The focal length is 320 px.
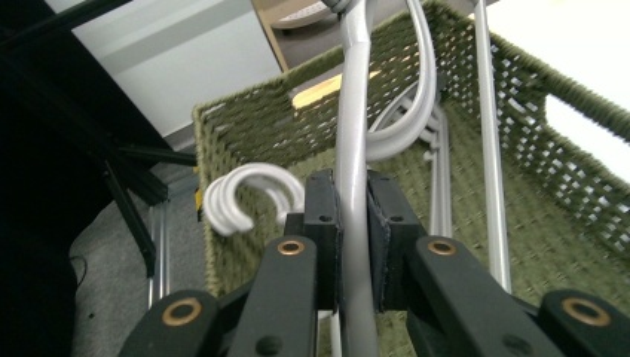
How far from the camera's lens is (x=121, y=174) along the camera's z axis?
1.149m

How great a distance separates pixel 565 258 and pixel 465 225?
0.072 metres

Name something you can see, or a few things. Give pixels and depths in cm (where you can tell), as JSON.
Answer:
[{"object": "basket", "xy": [565, 179], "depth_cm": 24.1}, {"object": "grey hanger bar", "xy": [352, 170]}]

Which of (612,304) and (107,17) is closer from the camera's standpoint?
(612,304)

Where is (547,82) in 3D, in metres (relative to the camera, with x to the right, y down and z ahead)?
(0.155, -0.064, 0.213)

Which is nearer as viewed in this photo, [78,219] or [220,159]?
[220,159]

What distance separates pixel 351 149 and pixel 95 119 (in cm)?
124.7

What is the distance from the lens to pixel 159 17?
3.780ft

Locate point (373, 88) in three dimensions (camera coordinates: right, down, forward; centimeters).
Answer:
(6.3, -9.8, 35.2)

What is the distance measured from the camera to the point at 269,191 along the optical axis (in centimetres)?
25.2

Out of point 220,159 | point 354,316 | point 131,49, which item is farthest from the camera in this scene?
point 131,49

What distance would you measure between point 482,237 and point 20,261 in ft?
3.902

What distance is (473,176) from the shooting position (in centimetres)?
30.3

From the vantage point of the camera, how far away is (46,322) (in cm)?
93.3

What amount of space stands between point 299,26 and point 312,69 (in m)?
1.622

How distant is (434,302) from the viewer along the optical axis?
0.063 metres

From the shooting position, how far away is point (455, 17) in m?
0.282

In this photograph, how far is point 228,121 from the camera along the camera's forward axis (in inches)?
12.87
